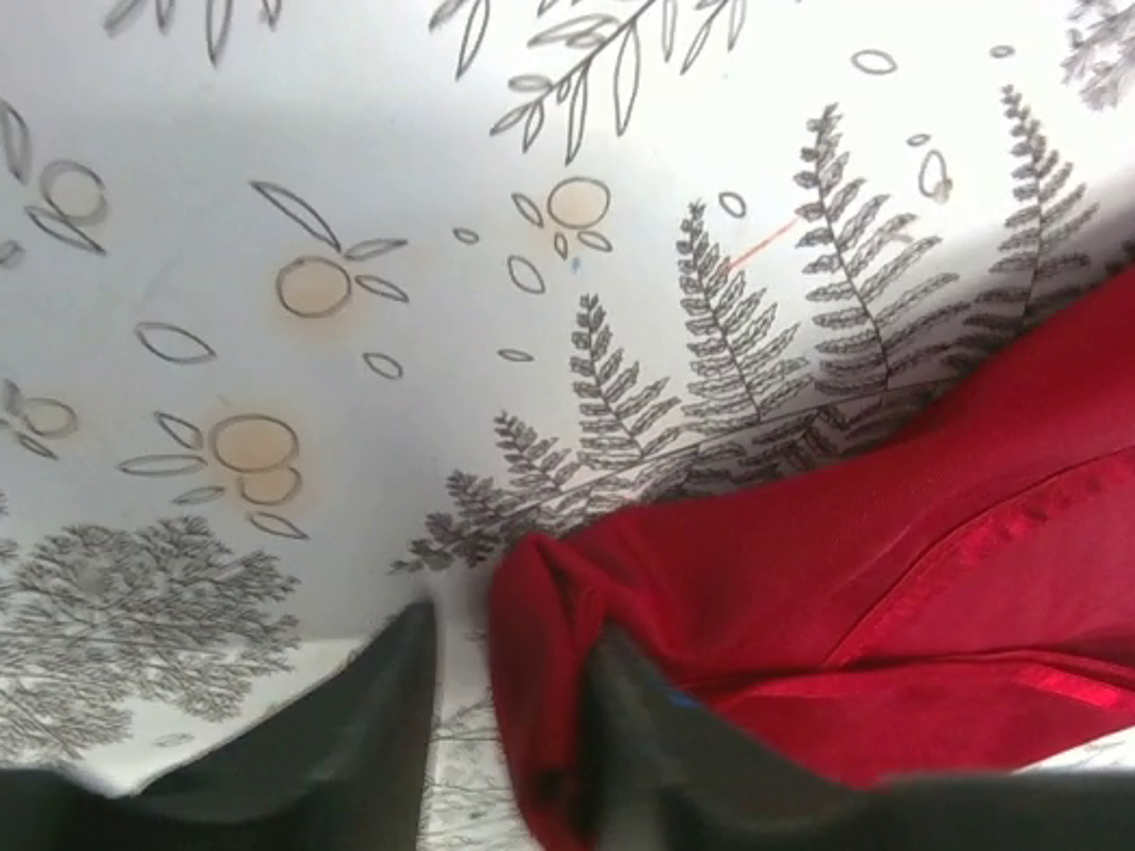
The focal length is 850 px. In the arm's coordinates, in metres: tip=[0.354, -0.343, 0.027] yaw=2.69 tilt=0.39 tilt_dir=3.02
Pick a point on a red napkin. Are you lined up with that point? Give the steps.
Red napkin: at (988, 592)
Spot straight below the gripper: (503, 628)
Gap right in the image ≈ 0.106 m
Gap up in the image ≈ -0.019 m (measured in the arm's xy plane; from this camera angle, the point appears above the landing spot)
Image right, in the arm's axes = (cos(yaw), sin(yaw)) = (cos(2.69), sin(2.69)) = (-0.900, 0.436)
Image up, in the arm's axes = (-sin(yaw), cos(yaw)) = (-0.436, -0.900)
Move = gap right × image right + gap up × image up = 0.106 × (-0.900, 0.436) + (-0.019) × (-0.436, -0.900) = (-0.087, 0.063) m
New position = tip + move = (0.354, -0.343) + (-0.087, 0.063) = (0.267, -0.280) m
Length of the move = √((-0.087)² + 0.063²) = 0.107 m
Lined up (within 0.02 m)? 0.107 ≥ 0.02, so no
